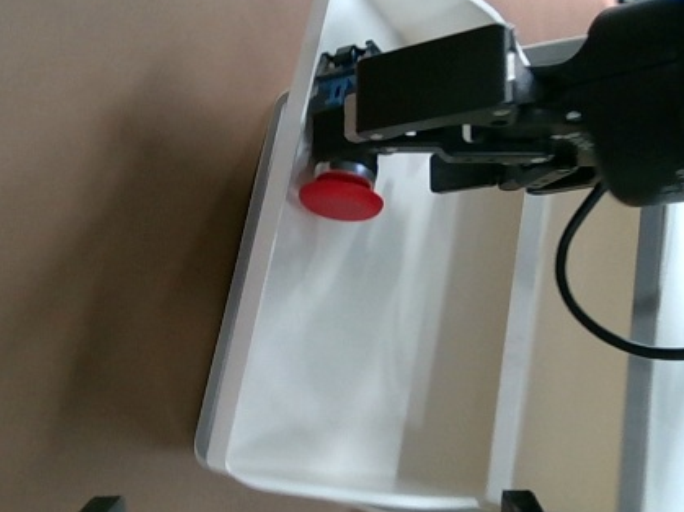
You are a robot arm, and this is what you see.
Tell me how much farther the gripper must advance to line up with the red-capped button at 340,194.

Measured along the approach axis, the fingertips are short of the red-capped button at 340,194 by 13.9 centimetres.

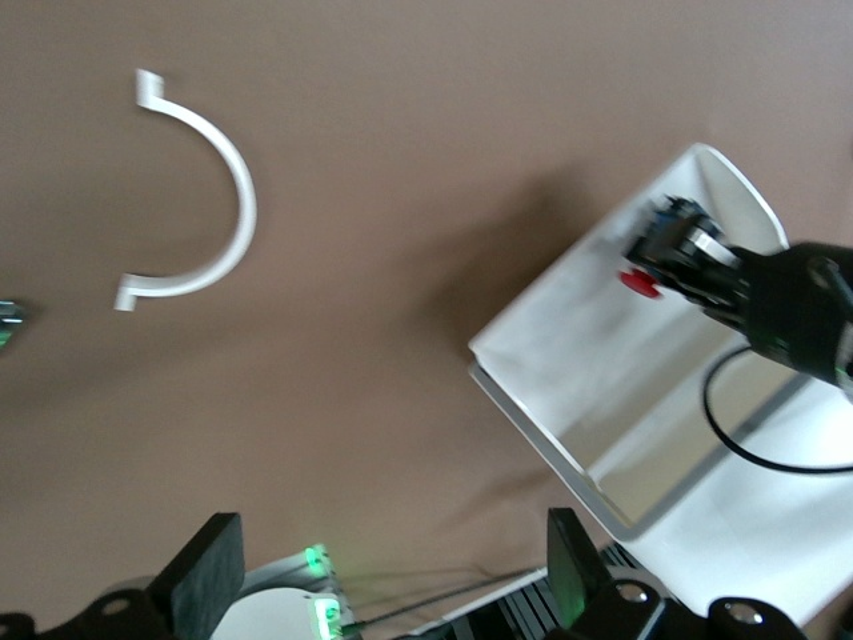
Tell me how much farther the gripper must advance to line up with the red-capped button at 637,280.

Measured along the approach axis, the fingertips are short of the red-capped button at 637,280 by 28.5 centimetres.

